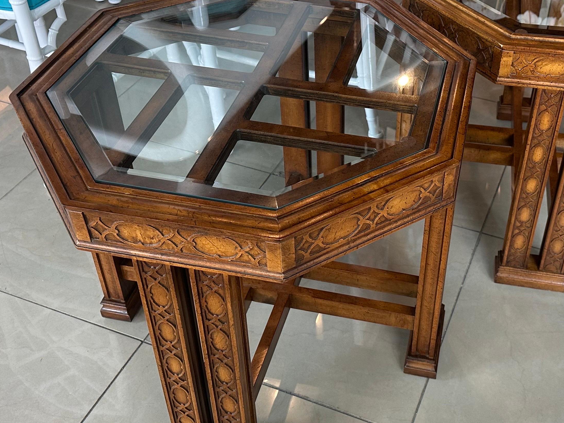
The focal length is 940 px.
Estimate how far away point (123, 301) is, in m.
1.536
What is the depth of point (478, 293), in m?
1.628
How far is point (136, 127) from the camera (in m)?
1.083
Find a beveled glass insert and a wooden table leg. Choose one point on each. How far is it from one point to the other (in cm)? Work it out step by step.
Beveled glass insert: pixel (250, 96), depth ≈ 114.8 cm
Wooden table leg: pixel (203, 369), depth ≈ 123.7 cm
Difference across the image ≈ 36.1 cm
Depth difference = 123.7 − 114.8 = 8.9 cm
Distance = √(difference across the image² + depth difference²) = √(36.1² + 8.9²) = 37.2 cm
